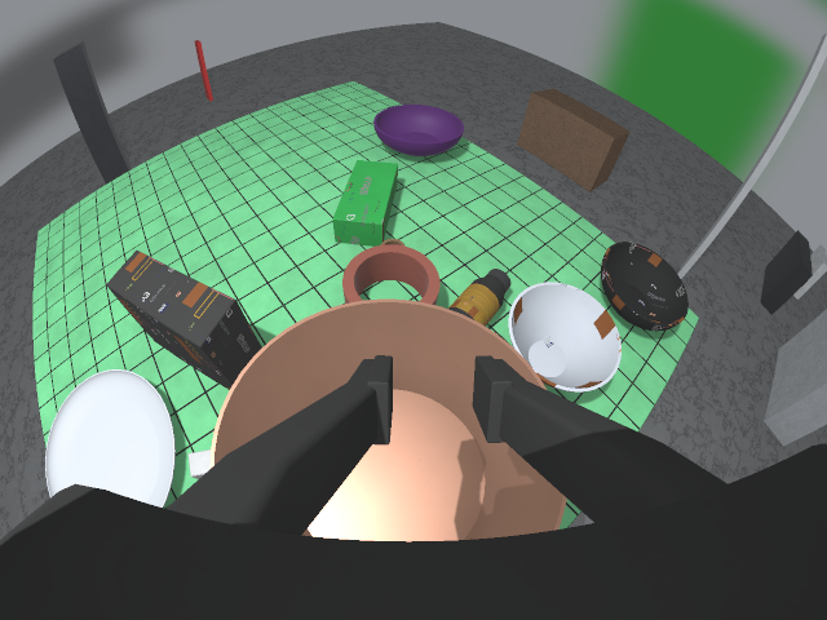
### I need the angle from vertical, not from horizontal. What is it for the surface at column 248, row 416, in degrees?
14 deg

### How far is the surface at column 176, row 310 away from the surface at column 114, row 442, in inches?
7.5 inches

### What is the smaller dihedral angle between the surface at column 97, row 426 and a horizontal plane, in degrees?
0 deg

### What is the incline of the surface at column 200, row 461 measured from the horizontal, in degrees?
0 deg

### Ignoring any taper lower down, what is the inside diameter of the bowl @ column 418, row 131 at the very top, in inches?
5.7 inches

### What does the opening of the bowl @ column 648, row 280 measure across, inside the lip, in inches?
5.1 inches

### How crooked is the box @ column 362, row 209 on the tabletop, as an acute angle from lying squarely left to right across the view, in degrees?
84 deg

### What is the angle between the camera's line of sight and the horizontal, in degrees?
56 deg

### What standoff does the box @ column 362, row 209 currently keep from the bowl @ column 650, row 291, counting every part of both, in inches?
10.8 inches

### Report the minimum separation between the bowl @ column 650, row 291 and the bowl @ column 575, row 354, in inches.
1.7 inches

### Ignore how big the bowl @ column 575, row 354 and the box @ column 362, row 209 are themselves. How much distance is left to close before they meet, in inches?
7.1 inches

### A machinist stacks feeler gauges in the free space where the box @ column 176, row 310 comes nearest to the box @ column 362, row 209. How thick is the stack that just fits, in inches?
7.0 inches

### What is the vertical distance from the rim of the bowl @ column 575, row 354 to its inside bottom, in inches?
2.2 inches

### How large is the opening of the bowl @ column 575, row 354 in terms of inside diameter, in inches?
4.7 inches

